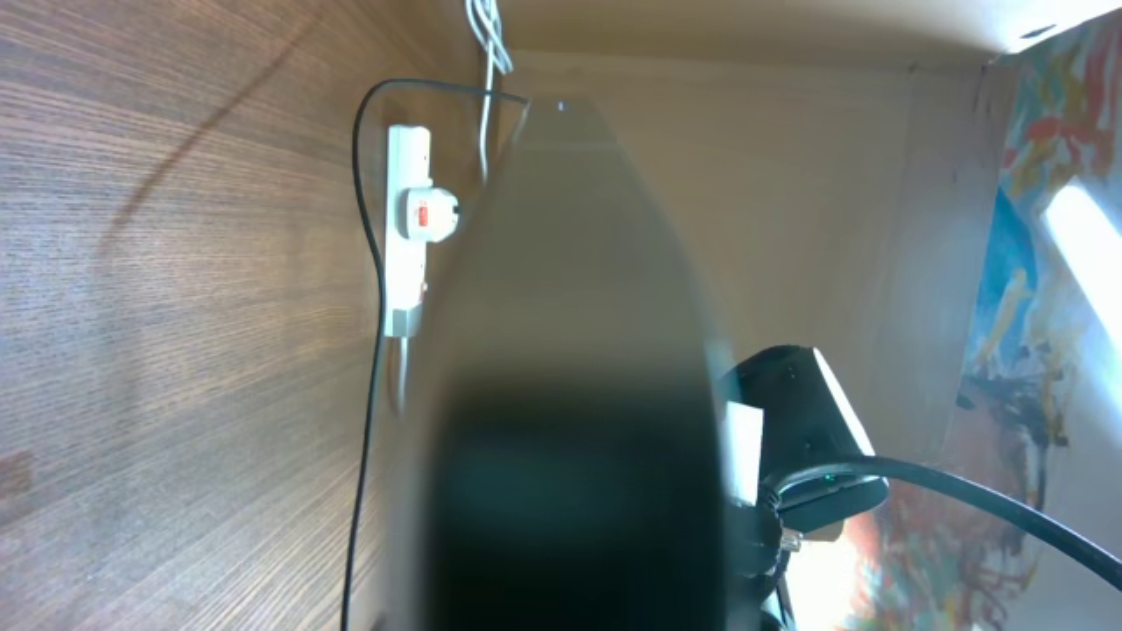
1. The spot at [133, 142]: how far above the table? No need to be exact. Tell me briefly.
Its height is 0 inches.
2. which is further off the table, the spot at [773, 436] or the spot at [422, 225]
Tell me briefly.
The spot at [773, 436] is higher.
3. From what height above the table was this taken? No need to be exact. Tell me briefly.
The camera is at 9 inches.
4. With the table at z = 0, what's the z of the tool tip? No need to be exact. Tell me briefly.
The tips are 9 inches up.
